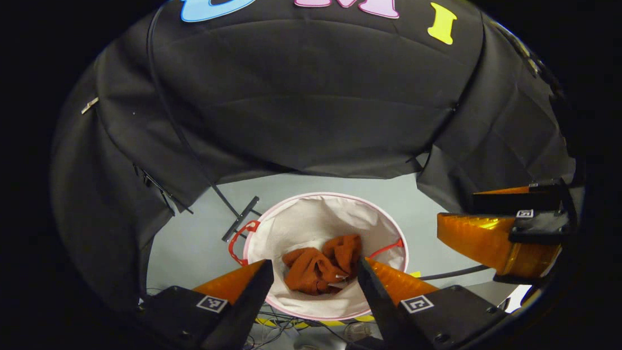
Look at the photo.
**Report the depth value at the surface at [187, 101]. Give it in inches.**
~18.9 inches

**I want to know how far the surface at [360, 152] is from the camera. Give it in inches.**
~35.6 inches

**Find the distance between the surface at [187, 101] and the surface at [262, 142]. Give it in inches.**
~15.0 inches

